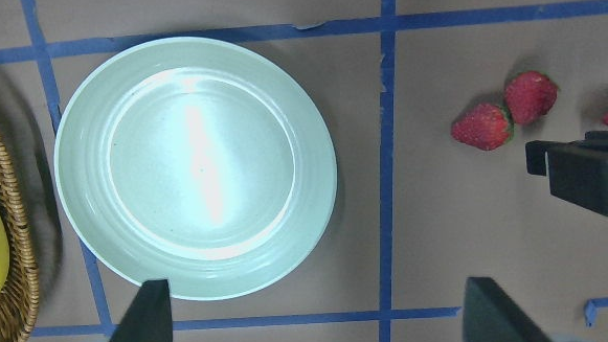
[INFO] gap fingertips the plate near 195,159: 21.5 centimeters
